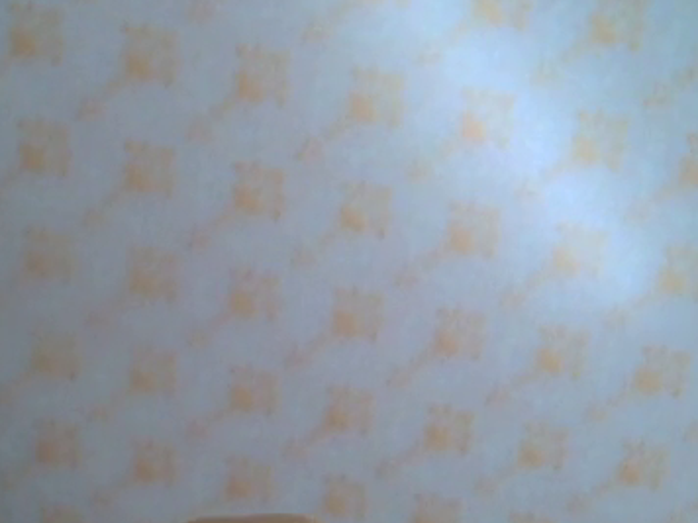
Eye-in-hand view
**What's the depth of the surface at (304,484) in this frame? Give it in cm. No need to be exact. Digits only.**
73

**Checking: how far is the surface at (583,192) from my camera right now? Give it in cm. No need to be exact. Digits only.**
68

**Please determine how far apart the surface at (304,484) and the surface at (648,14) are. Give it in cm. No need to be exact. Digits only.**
50

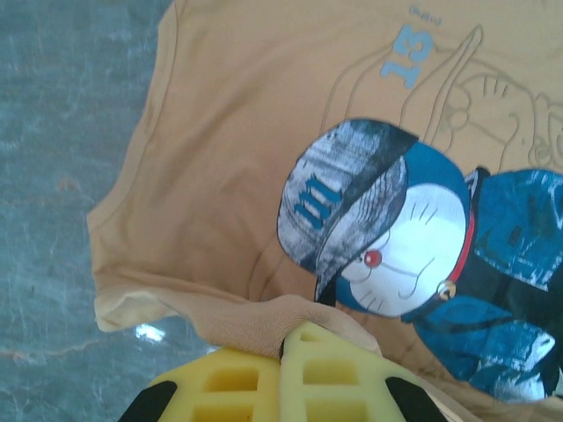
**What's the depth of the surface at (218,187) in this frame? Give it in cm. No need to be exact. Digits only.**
27

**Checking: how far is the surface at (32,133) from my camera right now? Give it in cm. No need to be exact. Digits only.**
27

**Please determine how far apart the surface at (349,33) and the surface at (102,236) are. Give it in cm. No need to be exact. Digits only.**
25

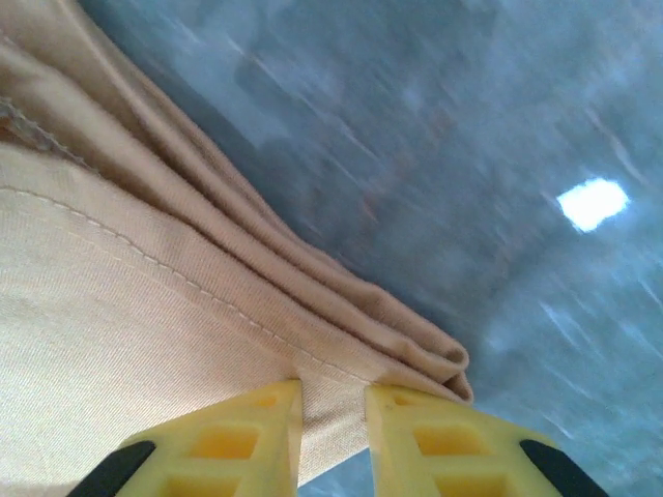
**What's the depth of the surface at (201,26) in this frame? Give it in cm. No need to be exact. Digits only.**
6

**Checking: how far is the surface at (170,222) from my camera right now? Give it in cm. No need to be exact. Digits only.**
7

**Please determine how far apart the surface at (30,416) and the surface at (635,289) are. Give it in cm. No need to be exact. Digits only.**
14

